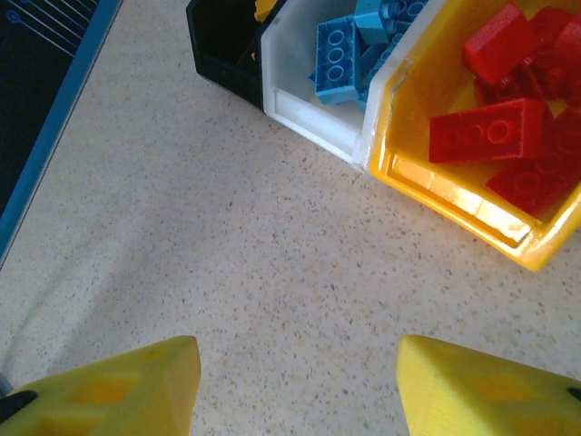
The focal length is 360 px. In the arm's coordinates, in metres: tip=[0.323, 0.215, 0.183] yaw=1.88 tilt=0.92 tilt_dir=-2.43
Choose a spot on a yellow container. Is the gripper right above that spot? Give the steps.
Yellow container: pixel (430, 84)
Spot straight below the gripper: (416, 354)
Gap right in the picture ≈ 0.039 m
Gap up in the picture ≈ 0.160 m
Picture right, in the arm's axes = (cos(yaw), sin(yaw)) = (cos(1.88), sin(1.88)) = (-0.304, 0.953)
Picture up, in the arm's axes = (-sin(yaw), cos(yaw)) = (-0.953, -0.304)
Move = gap right × picture right + gap up × picture up = 0.039 × (-0.304, 0.953) + 0.160 × (-0.953, -0.304) = (-0.164, -0.011) m
Target = tip + move = (0.323, 0.215) + (-0.164, -0.011) = (0.159, 0.204) m
Distance to move = √((-0.164)² + (-0.011)²) = 0.164 m
Lined up (within 0.02 m)? 0.164 ≥ 0.02, so no
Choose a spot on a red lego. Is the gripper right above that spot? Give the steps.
Red lego: pixel (503, 131)
Spot straight below the gripper: (416, 354)
Gap right in the picture ≈ 0.073 m
Gap up in the picture ≈ 0.119 m
Picture right, in the arm's axes = (cos(yaw), sin(yaw)) = (cos(1.88), sin(1.88)) = (-0.304, 0.953)
Picture up, in the arm's axes = (-sin(yaw), cos(yaw)) = (-0.953, -0.304)
Move = gap right × picture right + gap up × picture up = 0.073 × (-0.304, 0.953) + 0.119 × (-0.953, -0.304) = (-0.136, 0.033) m
Target = tip + move = (0.323, 0.215) + (-0.136, 0.033) = (0.187, 0.248) m
Distance to move = √((-0.136)² + 0.033²) = 0.140 m
Lined up (within 0.02 m)? 0.140 ≥ 0.02, so no
